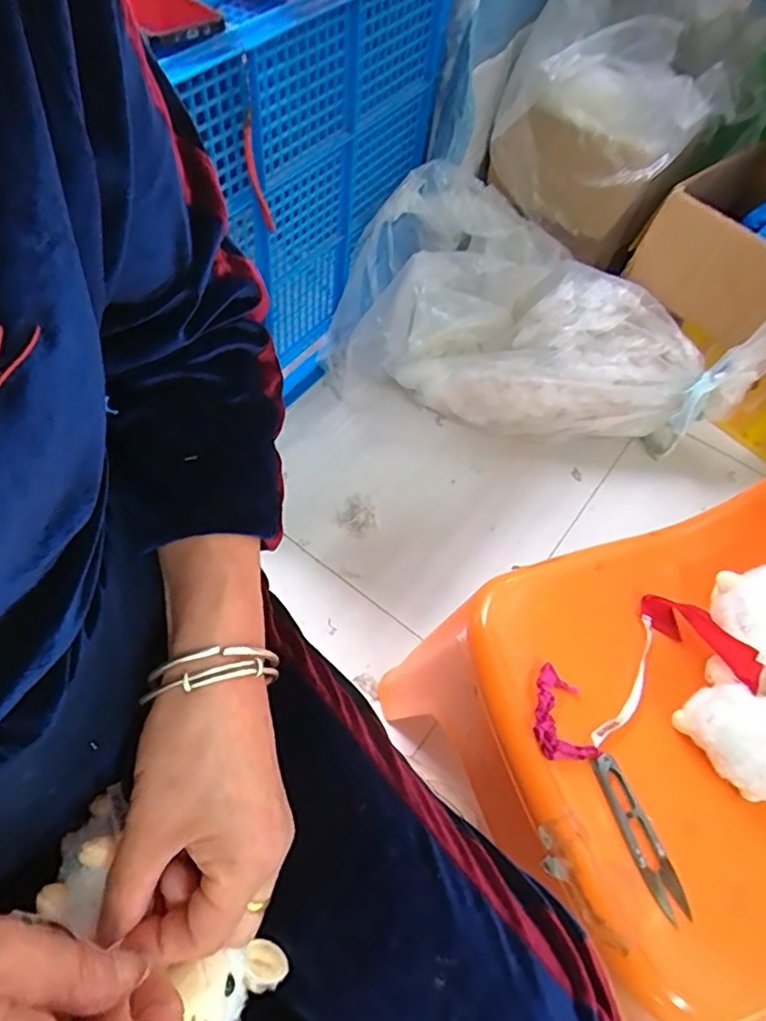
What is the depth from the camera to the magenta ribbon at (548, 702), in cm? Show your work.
Edges: (546, 662), (584, 760)
Real span parallel to the image plane: about 7.9 cm
Span in the image = sqrt((584 - 546)^2 + (760 - 662)^2) = 105 px
Focal length: about 590 px
Distance = focal length * real span / span in the image = 590 * 7.9 / 105 = 44.4 cm
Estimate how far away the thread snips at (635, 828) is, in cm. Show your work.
Edges: (603, 751), (687, 918)
Real span parallel to the image plane: about 13.0 cm
Span in the image = sqrt((687 - 603)^2 + (918 - 751)^2) = 187 px
Distance = focal length * real span / span in the image = 590 * 13.0 / 187 = 41.0 cm
